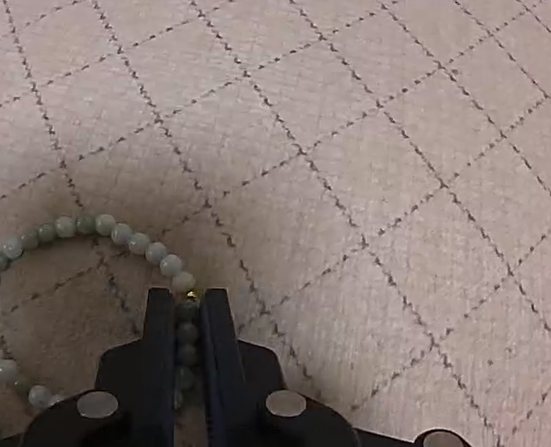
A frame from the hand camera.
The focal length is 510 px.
At what distance from the camera does the pink quilted bedspread at column 353, row 99 appear? (in centimeters) Answer in a sentence. I'd say 17 centimetres.
Is the point at column 348, row 133 less than 36 centimetres away from where the picture was taken? Write 1 for yes and 0 for no. 1
Estimate how far from the lens the point at column 520, row 35 is. (in centimeters) Tell me briefly. 19 centimetres, roughly.
Distance of the point at column 122, row 7 from the lens? (in centimeters) Tell me briefly. Roughly 18 centimetres.
What depth would a depth sensor at the camera report for the point at column 506, row 89? (in centimeters) Answer in a sentence. The camera is 18 centimetres from the point at column 506, row 89.
